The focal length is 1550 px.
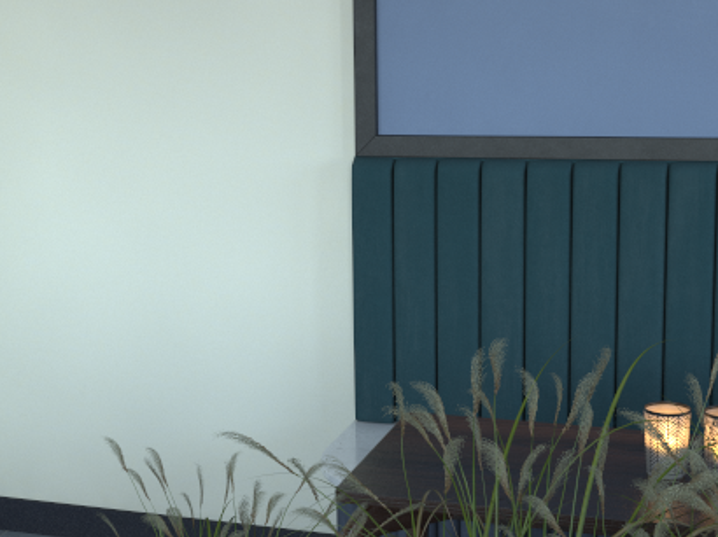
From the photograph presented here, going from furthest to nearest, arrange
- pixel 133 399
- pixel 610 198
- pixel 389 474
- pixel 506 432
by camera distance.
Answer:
pixel 133 399
pixel 610 198
pixel 506 432
pixel 389 474

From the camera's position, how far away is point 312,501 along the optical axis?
430 cm

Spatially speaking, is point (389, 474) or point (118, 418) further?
point (118, 418)

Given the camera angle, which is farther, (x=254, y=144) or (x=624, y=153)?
(x=254, y=144)

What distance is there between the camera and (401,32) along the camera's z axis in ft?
13.0

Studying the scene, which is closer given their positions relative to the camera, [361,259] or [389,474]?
[389,474]

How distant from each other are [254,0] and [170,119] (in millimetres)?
403

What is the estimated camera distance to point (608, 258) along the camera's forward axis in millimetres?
3860

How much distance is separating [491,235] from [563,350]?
0.34m

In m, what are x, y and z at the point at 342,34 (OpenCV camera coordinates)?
(-0.04, -0.60, 4.02)

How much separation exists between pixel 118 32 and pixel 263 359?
98 centimetres

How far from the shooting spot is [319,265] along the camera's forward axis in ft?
13.6

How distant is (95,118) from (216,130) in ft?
1.18

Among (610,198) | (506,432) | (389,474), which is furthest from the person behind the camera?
(610,198)

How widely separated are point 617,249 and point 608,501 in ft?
4.30

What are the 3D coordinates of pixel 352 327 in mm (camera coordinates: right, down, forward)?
(-19, 158, 4165)

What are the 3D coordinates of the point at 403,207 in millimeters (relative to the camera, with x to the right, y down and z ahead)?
(110, -156, 3979)

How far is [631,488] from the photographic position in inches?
106

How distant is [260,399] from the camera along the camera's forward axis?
4.28m

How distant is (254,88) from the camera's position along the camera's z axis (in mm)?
4115

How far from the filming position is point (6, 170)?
4372mm

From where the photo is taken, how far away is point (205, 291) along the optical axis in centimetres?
427

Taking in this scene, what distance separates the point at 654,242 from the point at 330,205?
2.75ft
